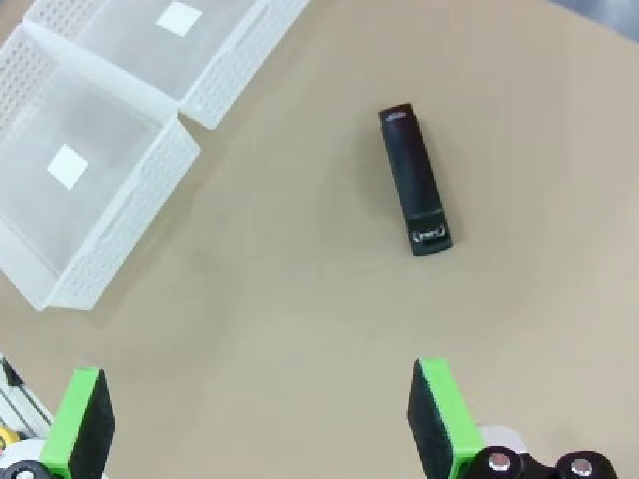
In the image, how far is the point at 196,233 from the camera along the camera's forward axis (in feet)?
1.660

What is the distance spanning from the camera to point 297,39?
0.535 m

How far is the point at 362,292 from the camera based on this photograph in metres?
0.452

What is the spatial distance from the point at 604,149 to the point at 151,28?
487 mm

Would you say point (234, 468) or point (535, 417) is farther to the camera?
point (234, 468)

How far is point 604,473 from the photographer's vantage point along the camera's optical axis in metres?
0.092

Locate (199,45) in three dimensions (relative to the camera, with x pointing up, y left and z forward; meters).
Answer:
(0.205, 0.124, 0.563)

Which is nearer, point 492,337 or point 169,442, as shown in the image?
point 492,337

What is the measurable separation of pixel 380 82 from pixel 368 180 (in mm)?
95

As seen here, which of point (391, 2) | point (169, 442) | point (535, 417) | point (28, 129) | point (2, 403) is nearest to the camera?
point (535, 417)

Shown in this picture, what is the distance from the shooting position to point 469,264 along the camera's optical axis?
1.428ft

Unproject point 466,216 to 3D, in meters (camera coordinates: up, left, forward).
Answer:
(0.018, -0.119, 0.446)

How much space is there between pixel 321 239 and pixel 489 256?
139 millimetres

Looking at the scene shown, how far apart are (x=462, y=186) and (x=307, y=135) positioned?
0.147 metres

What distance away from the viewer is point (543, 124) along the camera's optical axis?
0.448 metres

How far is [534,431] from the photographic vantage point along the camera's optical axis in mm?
388

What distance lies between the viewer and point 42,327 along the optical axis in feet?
1.717

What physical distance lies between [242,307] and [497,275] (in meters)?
0.211

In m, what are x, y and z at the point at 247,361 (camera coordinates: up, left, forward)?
(-0.102, 0.059, 0.460)

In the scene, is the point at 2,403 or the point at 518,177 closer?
the point at 518,177

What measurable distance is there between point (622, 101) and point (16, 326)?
62.9 centimetres

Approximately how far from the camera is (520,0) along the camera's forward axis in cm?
48.3

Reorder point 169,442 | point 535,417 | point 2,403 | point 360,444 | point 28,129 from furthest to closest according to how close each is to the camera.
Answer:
point 2,403 > point 28,129 > point 169,442 > point 360,444 > point 535,417
